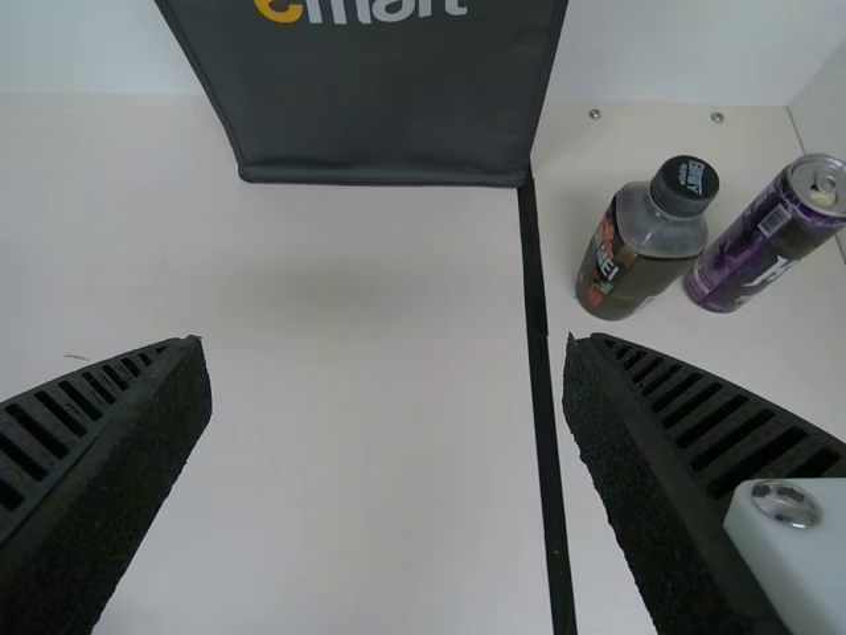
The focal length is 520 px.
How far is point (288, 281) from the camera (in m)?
0.49
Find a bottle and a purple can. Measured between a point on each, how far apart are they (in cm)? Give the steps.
Bottle: at (651, 237), depth ≈ 37.2 cm
Purple can: at (800, 211), depth ≈ 36.1 cm
Offset across the image ≈ 10.3 cm
Depth offset = 37.2 − 36.1 = 1.1 cm
Distance = √(offset across the image² + depth offset²) = √(10.3² + 1.1²) = 10.4 cm
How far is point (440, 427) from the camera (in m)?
0.44
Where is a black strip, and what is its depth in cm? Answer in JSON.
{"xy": [562, 602], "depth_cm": 38.3}
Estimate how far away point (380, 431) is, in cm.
43.5
